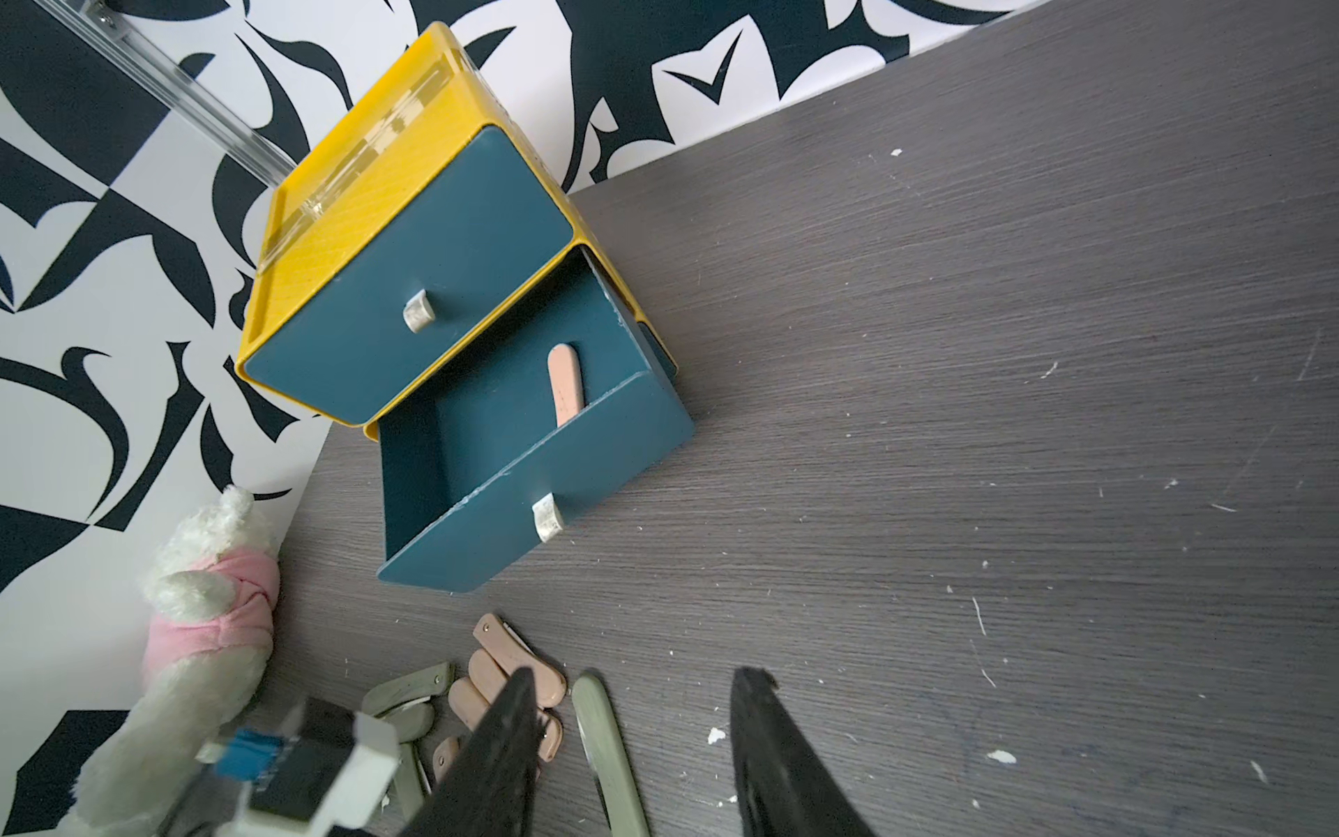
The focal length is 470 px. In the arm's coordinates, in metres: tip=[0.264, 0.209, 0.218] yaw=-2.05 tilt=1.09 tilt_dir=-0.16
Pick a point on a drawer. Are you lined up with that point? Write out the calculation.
Drawer: pixel (481, 231)
Where the gripper would land if it went straight down: (846, 710)
Gap right in the picture ≈ -0.104 m
Gap up in the picture ≈ 0.198 m
Picture right, in the arm's axes = (cos(yaw), sin(yaw)) = (cos(-2.05), sin(-2.05)) = (-0.461, -0.887)
Picture up, in the arm's axes = (-sin(yaw), cos(yaw)) = (0.887, -0.461)
Move = gap right × picture right + gap up × picture up = -0.104 × (-0.461, -0.887) + 0.198 × (0.887, -0.461) = (0.224, 0.001) m
Target = tip + move = (0.264, 0.209) + (0.224, 0.001) = (0.488, 0.210) m
Distance to move = √(0.224² + 0.001²) = 0.224 m
Lined up (within 0.02 m)? 0.224 ≥ 0.02, so no
